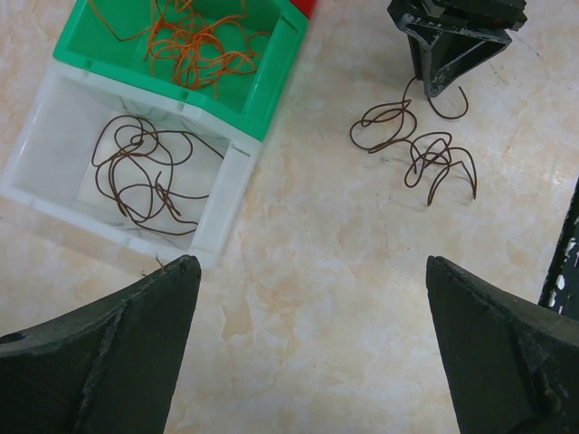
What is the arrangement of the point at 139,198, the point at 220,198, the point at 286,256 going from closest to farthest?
the point at 220,198
the point at 286,256
the point at 139,198

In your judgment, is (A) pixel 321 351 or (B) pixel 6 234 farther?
(B) pixel 6 234

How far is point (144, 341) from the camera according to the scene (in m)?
0.104

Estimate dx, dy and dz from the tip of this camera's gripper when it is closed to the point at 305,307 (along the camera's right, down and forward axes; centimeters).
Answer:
(0.6, 6.3, 20.5)

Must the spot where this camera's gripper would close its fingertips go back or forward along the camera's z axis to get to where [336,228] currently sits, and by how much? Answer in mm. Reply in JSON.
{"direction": "forward", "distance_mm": 209}

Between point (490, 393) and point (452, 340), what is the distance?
0.025 m

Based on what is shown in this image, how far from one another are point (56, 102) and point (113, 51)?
0.071 metres

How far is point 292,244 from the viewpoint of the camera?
1.189 feet

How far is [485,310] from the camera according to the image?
0.311ft

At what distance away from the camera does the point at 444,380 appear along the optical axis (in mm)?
328

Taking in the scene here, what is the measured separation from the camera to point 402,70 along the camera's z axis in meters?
0.363

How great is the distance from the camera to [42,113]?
1.089 ft

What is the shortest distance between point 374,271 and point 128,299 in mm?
275

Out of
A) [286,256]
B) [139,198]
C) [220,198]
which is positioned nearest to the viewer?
[220,198]

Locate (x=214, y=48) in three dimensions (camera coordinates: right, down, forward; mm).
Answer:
(-73, -166, 388)

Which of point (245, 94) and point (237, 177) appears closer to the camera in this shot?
point (237, 177)

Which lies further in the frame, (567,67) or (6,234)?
(6,234)

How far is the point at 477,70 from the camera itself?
35.2 cm

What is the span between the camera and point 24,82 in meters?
0.429

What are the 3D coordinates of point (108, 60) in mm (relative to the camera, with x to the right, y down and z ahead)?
(-166, -144, 365)

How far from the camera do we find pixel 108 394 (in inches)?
3.42

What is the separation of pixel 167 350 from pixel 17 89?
437 mm

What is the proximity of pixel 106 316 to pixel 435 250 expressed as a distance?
303 mm

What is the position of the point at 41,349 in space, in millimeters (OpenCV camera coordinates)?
(-42, 23, 68)

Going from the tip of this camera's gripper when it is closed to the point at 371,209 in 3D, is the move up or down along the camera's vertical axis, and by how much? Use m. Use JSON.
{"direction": "up", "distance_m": 0.026}

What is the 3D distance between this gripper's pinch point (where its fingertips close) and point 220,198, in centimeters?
20.0

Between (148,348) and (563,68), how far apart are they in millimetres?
406
